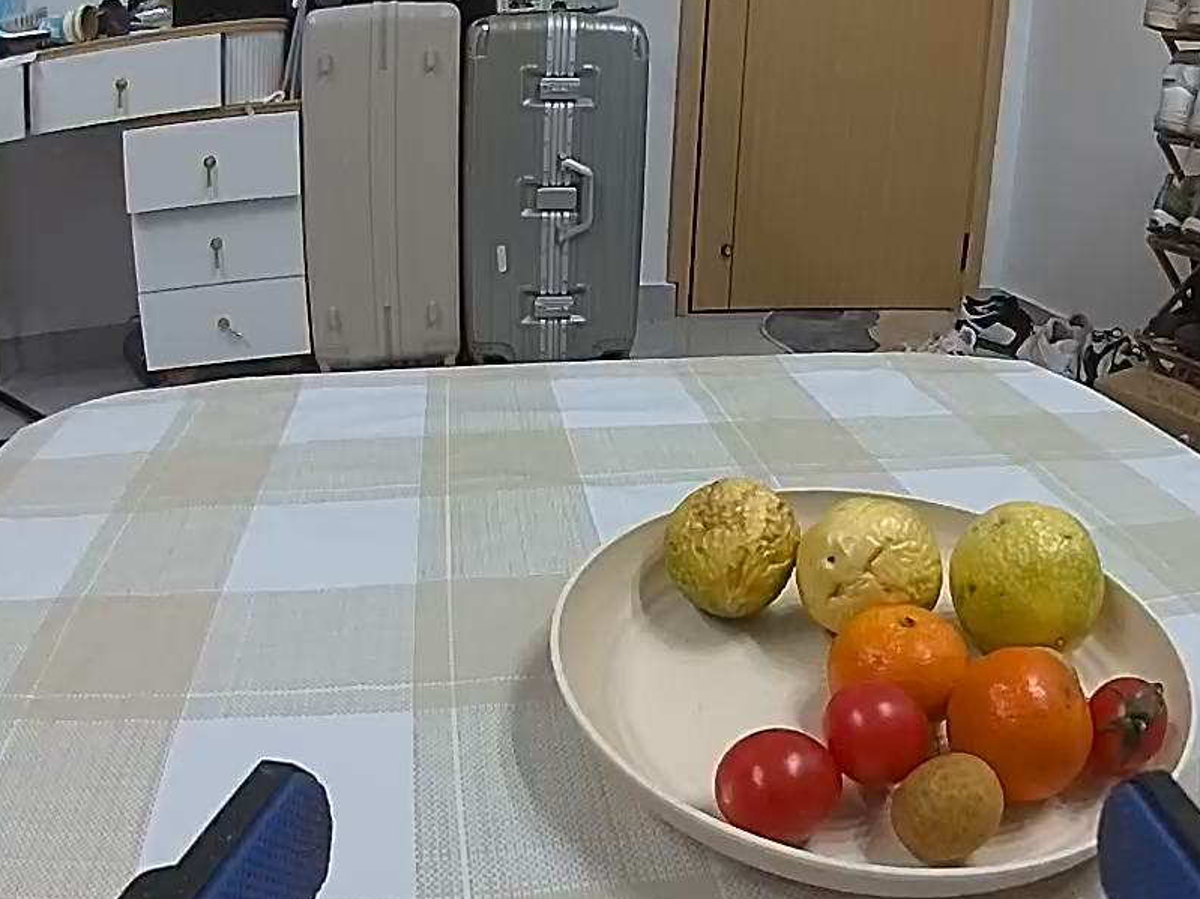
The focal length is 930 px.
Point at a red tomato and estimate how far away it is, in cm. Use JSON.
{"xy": [774, 784], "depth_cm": 21.3}
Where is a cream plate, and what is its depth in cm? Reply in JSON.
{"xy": [664, 689], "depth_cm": 30.0}
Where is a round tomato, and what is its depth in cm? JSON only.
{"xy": [1131, 716], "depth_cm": 22.8}
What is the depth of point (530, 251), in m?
2.078
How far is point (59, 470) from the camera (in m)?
0.440
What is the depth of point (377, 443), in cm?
49.5
